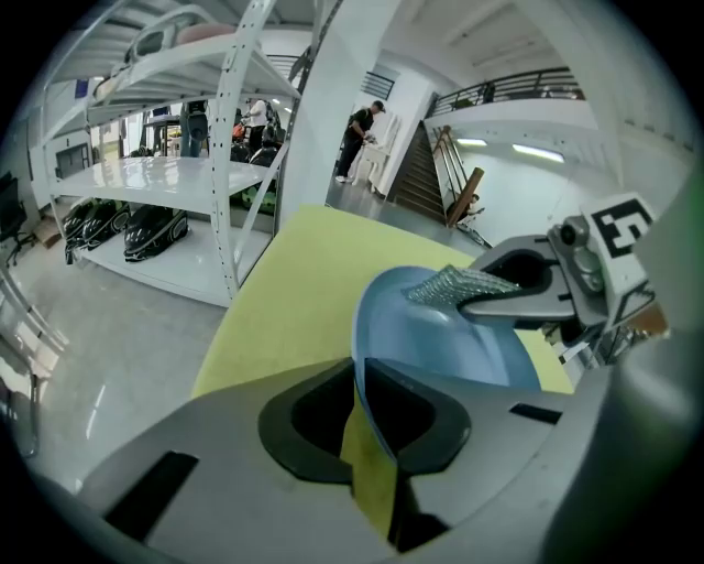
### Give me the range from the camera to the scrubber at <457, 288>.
Maybe 12.5 cm.

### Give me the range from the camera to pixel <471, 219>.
Maybe 320.7 cm.

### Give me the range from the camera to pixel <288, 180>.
Maybe 72.0 cm.

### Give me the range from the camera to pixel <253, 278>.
Maybe 15.9 cm.

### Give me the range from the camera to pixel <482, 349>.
Maybe 14.9 cm.

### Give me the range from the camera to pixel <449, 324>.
Maybe 16.1 cm.

